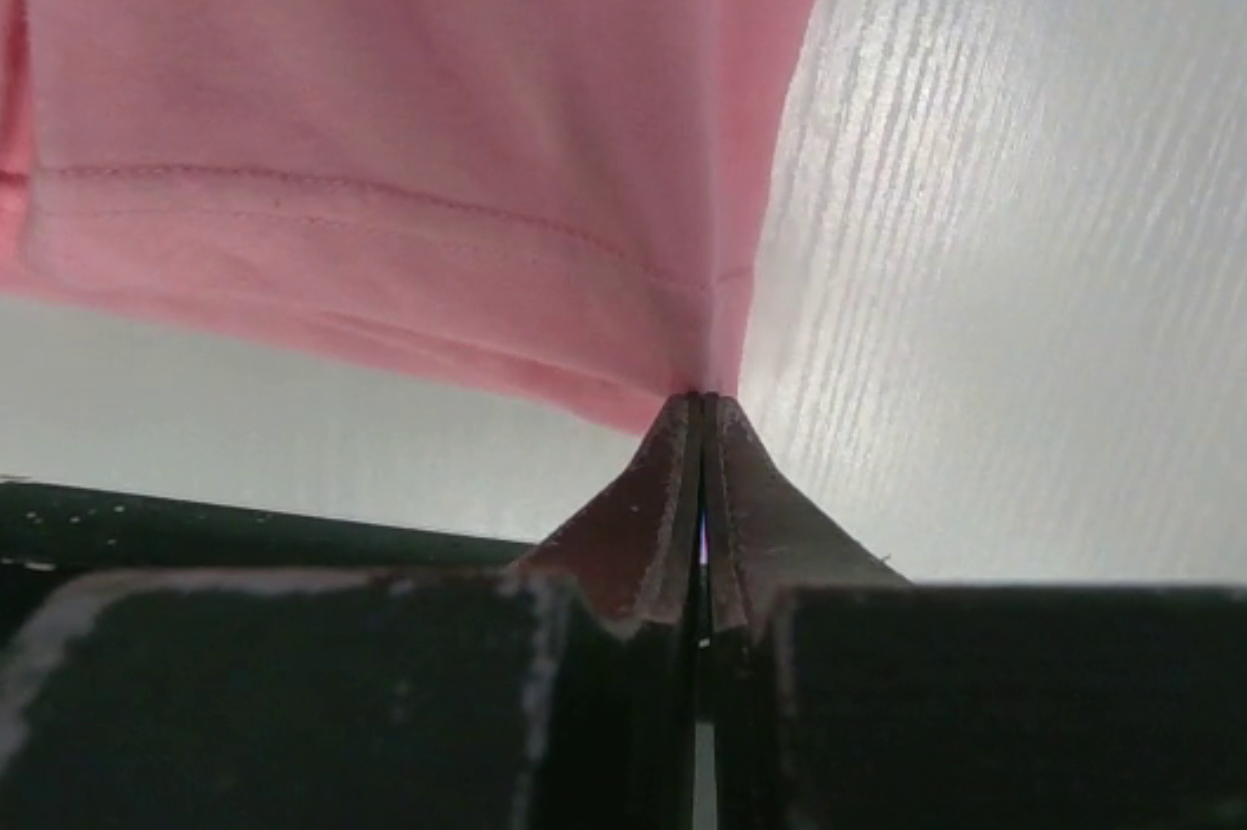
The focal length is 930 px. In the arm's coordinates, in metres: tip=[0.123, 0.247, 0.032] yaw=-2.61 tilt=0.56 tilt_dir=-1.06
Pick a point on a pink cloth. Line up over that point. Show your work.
Pink cloth: at (366, 53)
Going straight down, the gripper lands at: (698, 397)
Error right in the image ≈ -0.049 m
Error up in the image ≈ 0.055 m
Image right, in the arm's axes = (cos(yaw), sin(yaw)) = (cos(-2.61), sin(-2.61)) = (-0.862, -0.507)
Image up, in the arm's axes = (-sin(yaw), cos(yaw)) = (0.507, -0.862)
Move = error right * image right + error up * image up = -0.049 * (-0.862, -0.507) + 0.055 * (0.507, -0.862) = (0.070, -0.023) m
Target = tip + move = (0.123, 0.247) + (0.070, -0.023) = (0.193, 0.224) m
Length of the move = sqrt(0.070^2 + (-0.023)^2) = 0.074 m
Lined up to begin with (within 0.02 m)? 0.074 >= 0.02, so no
